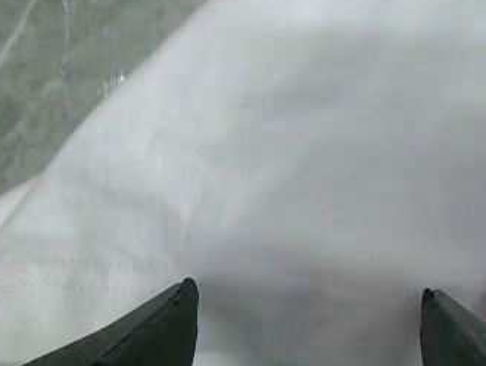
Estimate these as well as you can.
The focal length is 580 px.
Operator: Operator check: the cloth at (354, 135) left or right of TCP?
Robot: Right
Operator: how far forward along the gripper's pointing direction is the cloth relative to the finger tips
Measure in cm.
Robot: ~4.5 centimeters
